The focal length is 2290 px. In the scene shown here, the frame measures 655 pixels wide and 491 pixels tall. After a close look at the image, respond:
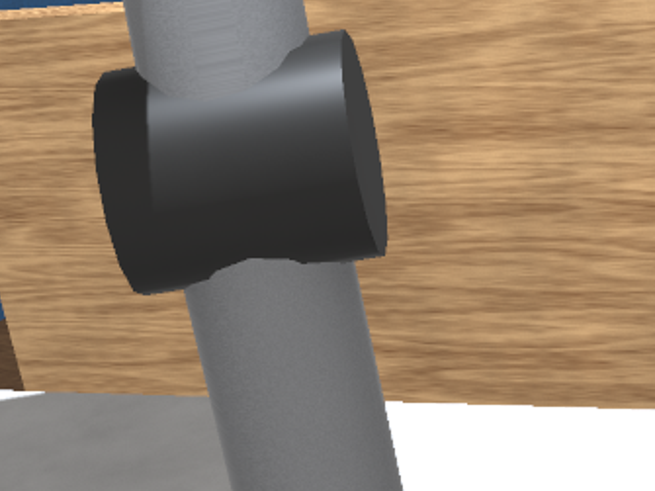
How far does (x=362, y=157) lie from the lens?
71.3 cm

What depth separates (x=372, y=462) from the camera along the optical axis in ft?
2.447

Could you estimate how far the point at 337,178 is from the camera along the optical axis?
2.271 ft

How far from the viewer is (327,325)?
28.59 inches

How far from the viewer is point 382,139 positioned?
119.6cm

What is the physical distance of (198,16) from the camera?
69.7cm

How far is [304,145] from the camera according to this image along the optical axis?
69.2cm

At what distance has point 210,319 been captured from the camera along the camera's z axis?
2.389 feet
